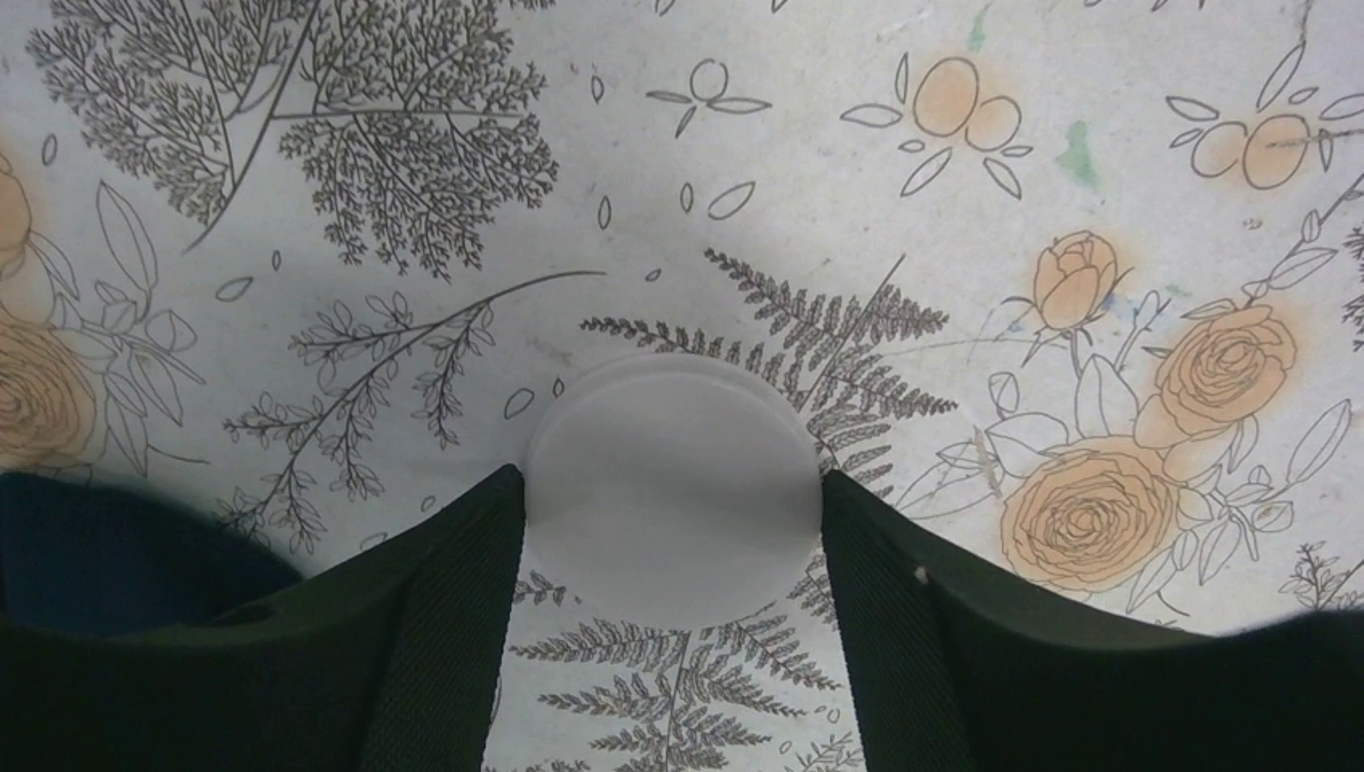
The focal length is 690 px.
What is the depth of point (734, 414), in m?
0.13
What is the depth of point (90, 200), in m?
0.13
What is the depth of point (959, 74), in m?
0.12
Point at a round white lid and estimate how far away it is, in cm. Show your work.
Position in the image: (674, 507)
Opposite edges: (526, 491), (819, 491)
Size in the image = 819 - 526 = 293 px
True size ≈ 5.9 cm
Distance = focal length * true size / size in the image = 690 * 5.9 / 293 = 13.9 cm
